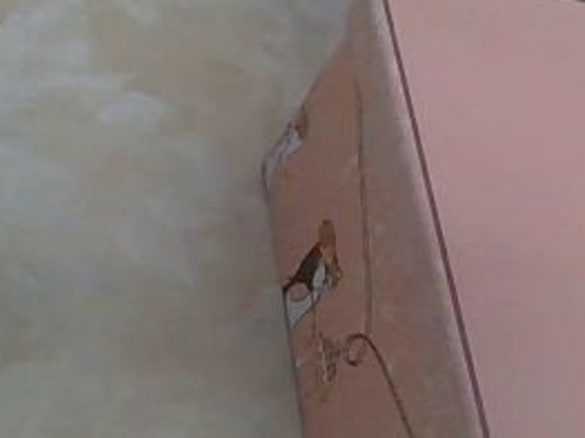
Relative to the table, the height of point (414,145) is 0.08 m.
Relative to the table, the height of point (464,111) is 0.09 m.
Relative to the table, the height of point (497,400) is 0.09 m.
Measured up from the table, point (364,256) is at 0.06 m.
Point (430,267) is 0.08 m above the table.
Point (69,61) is 0.00 m above the table.
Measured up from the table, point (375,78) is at 0.08 m.
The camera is 0.22 m above the table.
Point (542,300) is 0.09 m above the table.
